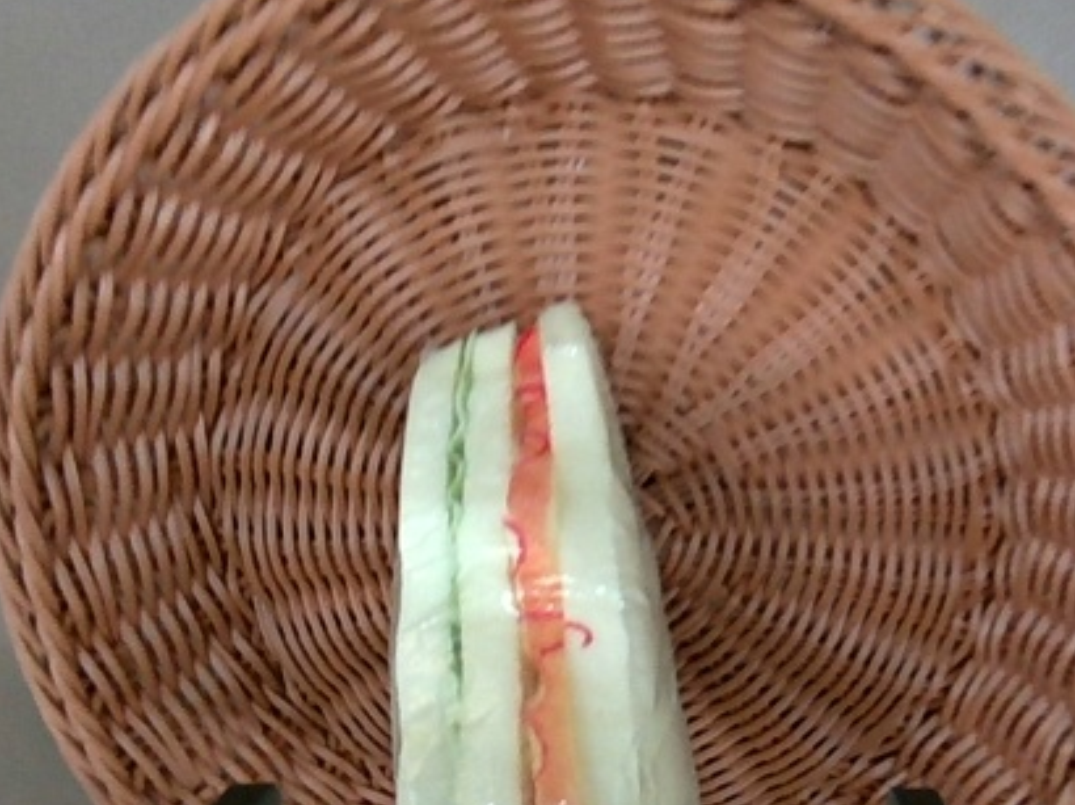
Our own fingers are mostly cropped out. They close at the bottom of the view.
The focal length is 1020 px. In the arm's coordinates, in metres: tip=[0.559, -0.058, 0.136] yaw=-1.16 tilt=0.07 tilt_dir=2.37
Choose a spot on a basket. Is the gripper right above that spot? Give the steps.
Basket: pixel (924, 226)
Where the gripper would land: (618, 700)
Offset right in the image ≈ 0.071 m
Offset up in the image ≈ 0.095 m
Image right, in the arm's axes = (cos(yaw), sin(yaw)) = (cos(-1.16), sin(-1.16)) = (0.399, -0.917)
Image up, in the arm's axes = (-sin(yaw), cos(yaw)) = (0.917, 0.399)
Move = offset right × image right + offset up × image up = 0.071 × (0.399, -0.917) + 0.095 × (0.917, 0.399) = (0.115, -0.027) m
Target = tip + move = (0.559, -0.058) + (0.115, -0.027) = (0.674, -0.085) m
Distance to move = √(0.115² + (-0.027)²) = 0.118 m
Lined up (within 0.02 m)? 0.118 ≥ 0.02, so no
